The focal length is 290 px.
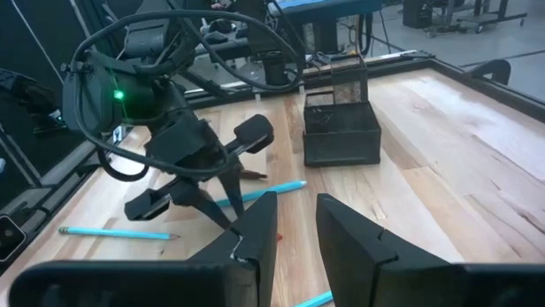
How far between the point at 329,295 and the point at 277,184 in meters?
0.176

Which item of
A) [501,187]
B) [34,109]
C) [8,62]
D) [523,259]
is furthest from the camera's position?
[8,62]

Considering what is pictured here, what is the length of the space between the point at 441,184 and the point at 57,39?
129.90 inches

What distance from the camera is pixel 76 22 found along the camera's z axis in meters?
2.805

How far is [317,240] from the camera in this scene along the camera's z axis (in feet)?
0.986

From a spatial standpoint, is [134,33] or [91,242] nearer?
[134,33]

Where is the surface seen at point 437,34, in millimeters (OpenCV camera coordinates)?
(2282, -1650, 3961)

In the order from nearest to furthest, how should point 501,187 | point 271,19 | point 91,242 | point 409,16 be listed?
point 501,187 → point 91,242 → point 271,19 → point 409,16

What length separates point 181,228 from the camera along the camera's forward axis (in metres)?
0.351

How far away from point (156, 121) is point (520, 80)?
330.9 cm

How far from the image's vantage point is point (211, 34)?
3.910 ft

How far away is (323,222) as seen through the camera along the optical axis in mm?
94

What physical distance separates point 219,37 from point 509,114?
1.005 meters

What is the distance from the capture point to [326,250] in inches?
3.62

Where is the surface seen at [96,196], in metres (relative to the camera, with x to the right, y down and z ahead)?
(-0.275, 0.068, 0.445)

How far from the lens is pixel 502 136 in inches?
15.80

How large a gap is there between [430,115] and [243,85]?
45.2cm

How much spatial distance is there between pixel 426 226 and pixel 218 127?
1.390ft

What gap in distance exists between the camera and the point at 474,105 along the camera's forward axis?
490 millimetres

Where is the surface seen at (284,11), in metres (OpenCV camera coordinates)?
(0.044, -0.519, 1.052)

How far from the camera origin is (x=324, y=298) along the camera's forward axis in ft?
0.795

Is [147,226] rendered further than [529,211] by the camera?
Yes

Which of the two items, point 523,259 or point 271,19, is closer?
point 523,259
